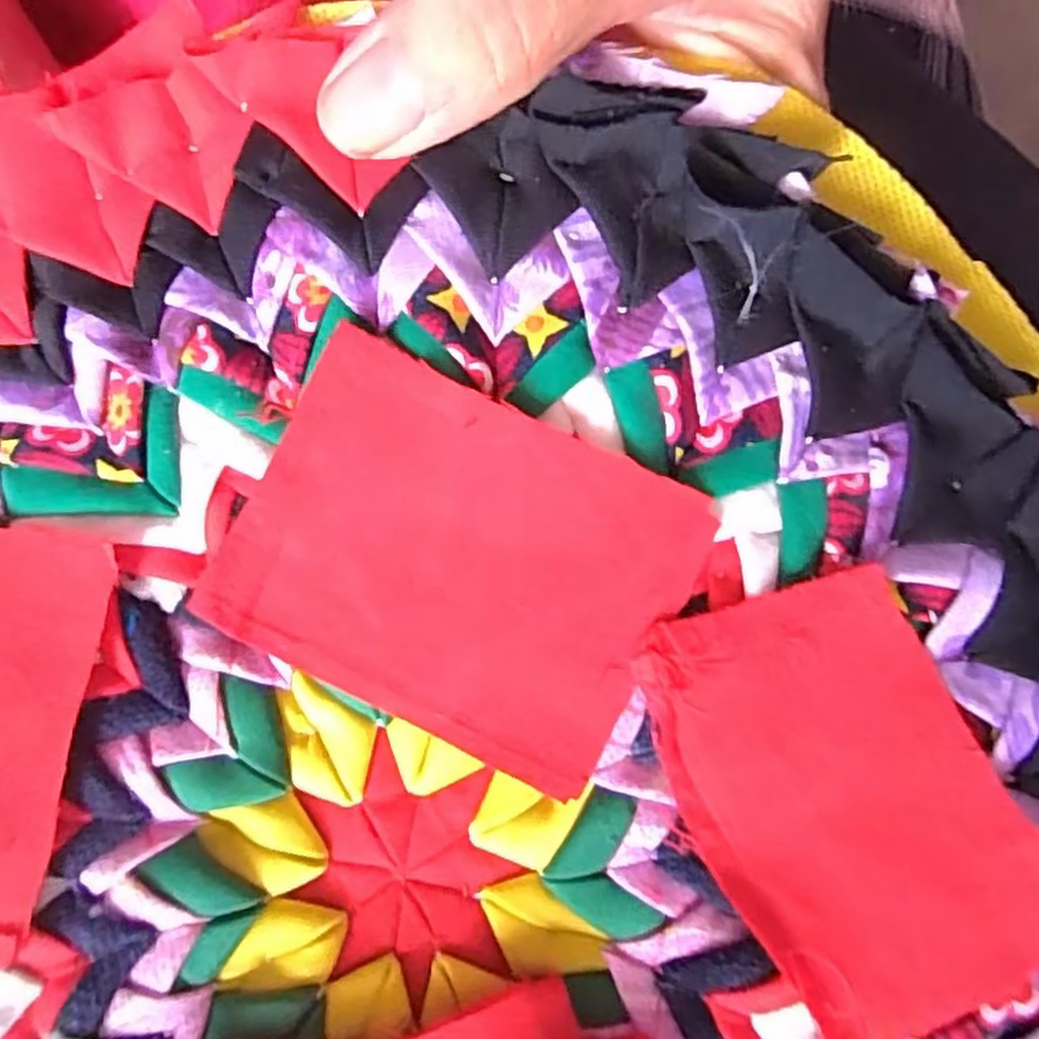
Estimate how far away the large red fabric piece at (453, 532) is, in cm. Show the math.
Edges: (247, 495), (634, 688)
Physical span: about 7.2 cm
Apparent span = sqrt((634 - 247)^2 + (688 - 495)^2) = 432 px
Focal length: about 780 px
Depth = focal length * physical span / apparent span = 780 * 7.2 / 432 = 13.0 cm
